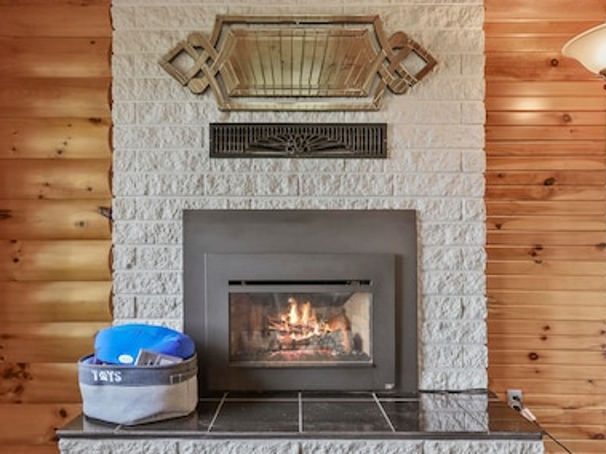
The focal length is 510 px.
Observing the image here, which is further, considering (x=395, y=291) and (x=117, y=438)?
(x=395, y=291)

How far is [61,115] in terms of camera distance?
233 centimetres

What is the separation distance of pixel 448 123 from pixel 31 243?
197cm

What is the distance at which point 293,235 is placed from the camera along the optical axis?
2267 millimetres

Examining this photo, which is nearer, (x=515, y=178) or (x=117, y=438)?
(x=117, y=438)

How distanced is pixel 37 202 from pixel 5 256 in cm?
29

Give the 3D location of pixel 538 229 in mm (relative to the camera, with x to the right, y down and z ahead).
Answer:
(1103, 15, 2422)

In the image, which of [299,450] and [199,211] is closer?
[299,450]

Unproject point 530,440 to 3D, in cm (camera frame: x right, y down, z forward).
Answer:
(79, 75, 177)

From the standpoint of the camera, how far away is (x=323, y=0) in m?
2.33

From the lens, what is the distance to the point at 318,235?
7.45 feet

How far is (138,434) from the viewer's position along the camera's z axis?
68.8 inches

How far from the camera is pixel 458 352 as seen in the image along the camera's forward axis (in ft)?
7.49

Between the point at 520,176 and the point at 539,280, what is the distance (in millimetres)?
497

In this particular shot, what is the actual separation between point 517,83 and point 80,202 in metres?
2.10

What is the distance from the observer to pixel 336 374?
7.25ft

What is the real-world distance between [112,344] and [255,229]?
0.76 meters

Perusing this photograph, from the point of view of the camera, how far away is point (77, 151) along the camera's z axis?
233cm

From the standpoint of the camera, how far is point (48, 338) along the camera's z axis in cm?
229

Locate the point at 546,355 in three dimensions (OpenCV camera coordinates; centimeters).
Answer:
(114, 61, 240)

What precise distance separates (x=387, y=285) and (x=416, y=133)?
0.69m
